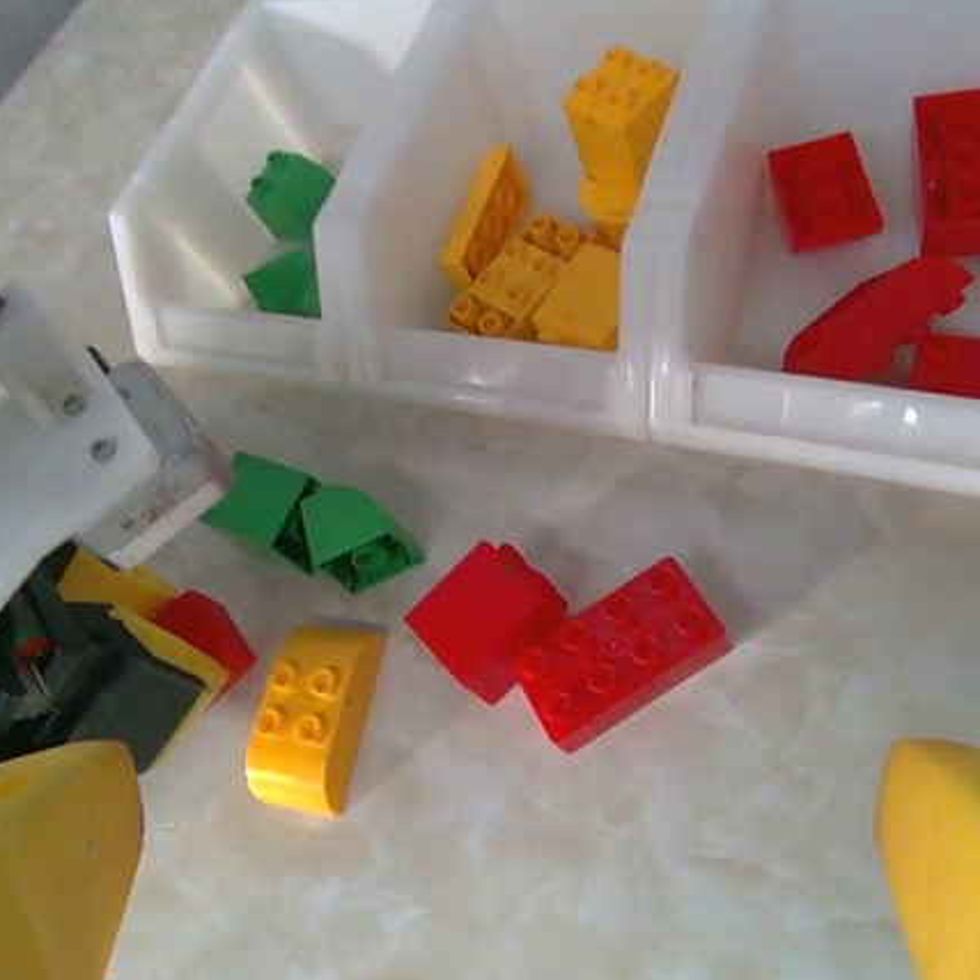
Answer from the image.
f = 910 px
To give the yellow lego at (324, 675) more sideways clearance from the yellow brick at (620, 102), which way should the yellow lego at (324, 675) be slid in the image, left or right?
Left
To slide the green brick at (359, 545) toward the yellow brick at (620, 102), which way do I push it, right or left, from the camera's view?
Right
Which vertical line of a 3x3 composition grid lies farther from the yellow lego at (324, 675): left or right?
Right
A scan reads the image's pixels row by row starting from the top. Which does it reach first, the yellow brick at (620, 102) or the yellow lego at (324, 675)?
The yellow brick
